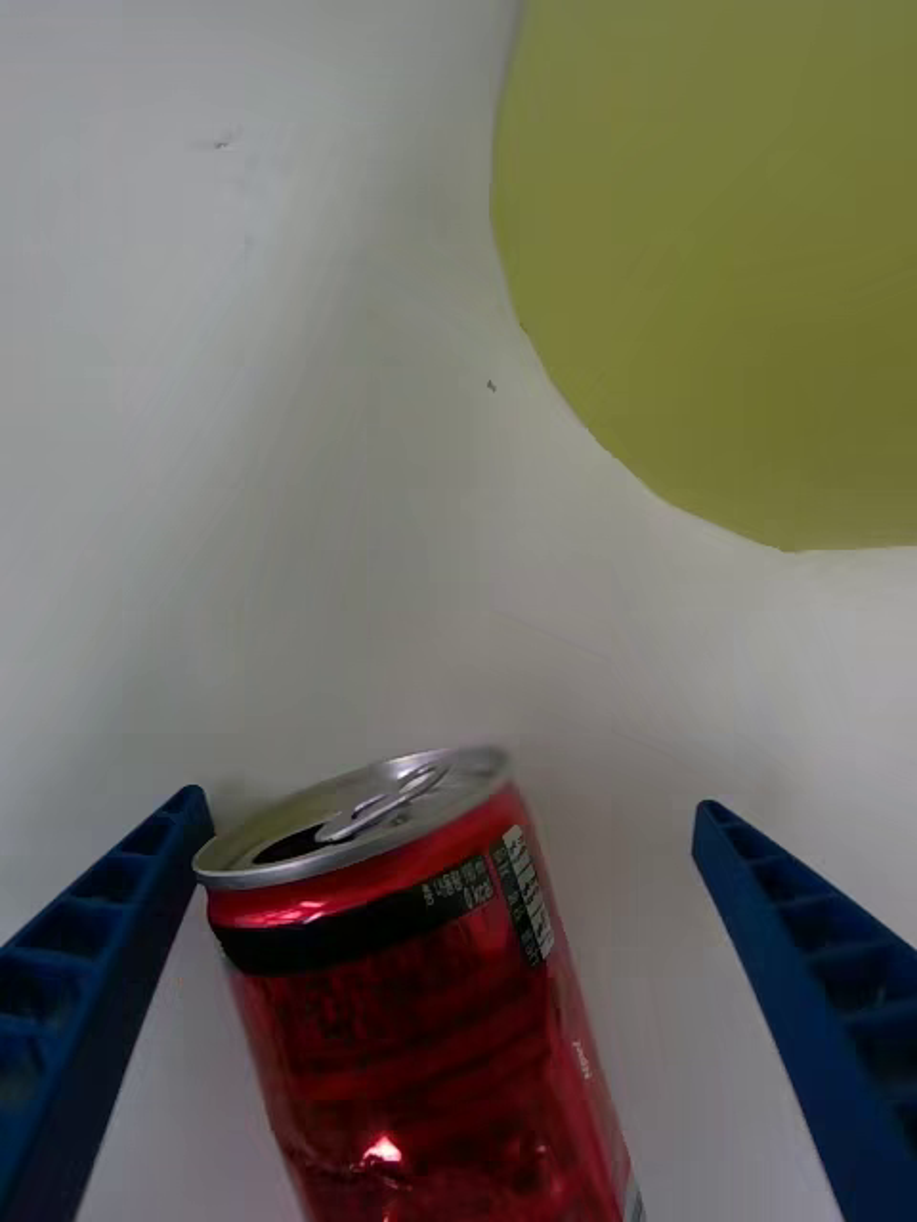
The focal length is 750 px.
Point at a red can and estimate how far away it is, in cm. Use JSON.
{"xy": [413, 1012], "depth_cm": 9.5}
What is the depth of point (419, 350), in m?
0.15
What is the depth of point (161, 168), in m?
0.14
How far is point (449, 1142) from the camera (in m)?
0.10
